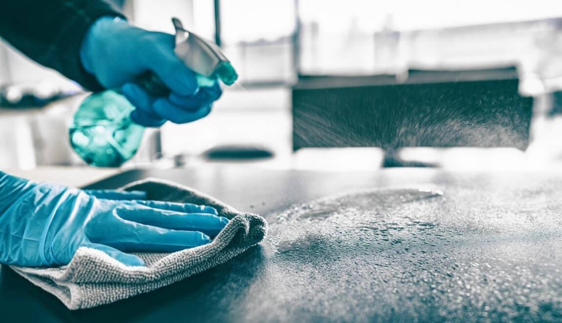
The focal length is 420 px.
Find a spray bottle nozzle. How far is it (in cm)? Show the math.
Position in the image: (202, 55)
Endpoints: (172, 21), (234, 81)
Size in pixels = √((234 − 172)² + (81 − 21)²) = 86 px
Physical size ≈ 8.4 cm
Distance = focal length × physical size / size in pixels = 420 × 8.4 / 86 = 41.0 cm
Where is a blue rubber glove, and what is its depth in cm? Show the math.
Position in the image: (139, 57)
Endpoints: (88, 31), (206, 115)
Size in pixels = √((206 − 88)² + (115 − 31)²) = 145 px
Physical size ≈ 16.5 cm
Distance = focal length × physical size / size in pixels = 420 × 16.5 / 145 = 47.8 cm
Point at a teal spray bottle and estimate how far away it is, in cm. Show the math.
Position in the image: (113, 109)
Endpoints: (75, 151), (216, 45)
Size in pixels = √((216 − 75)² + (151 − 45)²) = 176 px
Physical size ≈ 20.5 cm
Distance = focal length × physical size / size in pixels = 420 × 20.5 / 176 = 48.9 cm
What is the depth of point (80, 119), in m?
0.490
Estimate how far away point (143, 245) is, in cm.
33.4
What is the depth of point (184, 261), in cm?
30.0
